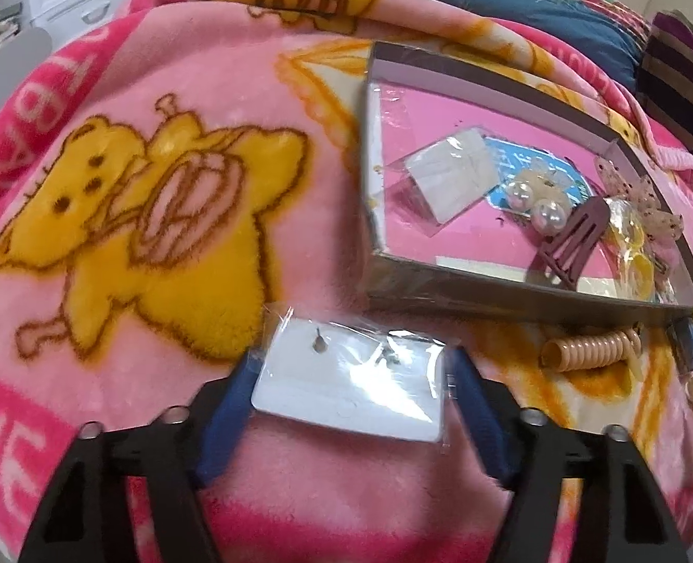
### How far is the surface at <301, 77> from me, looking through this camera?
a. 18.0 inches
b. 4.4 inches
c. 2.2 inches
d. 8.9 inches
d

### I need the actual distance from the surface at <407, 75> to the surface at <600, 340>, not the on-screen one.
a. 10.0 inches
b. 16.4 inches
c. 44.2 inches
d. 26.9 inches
a

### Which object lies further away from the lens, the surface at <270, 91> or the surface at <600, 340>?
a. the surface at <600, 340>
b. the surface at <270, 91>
b

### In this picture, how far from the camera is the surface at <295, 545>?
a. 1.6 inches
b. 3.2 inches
b

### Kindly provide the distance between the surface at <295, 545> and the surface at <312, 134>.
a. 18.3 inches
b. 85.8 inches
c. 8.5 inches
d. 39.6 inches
c

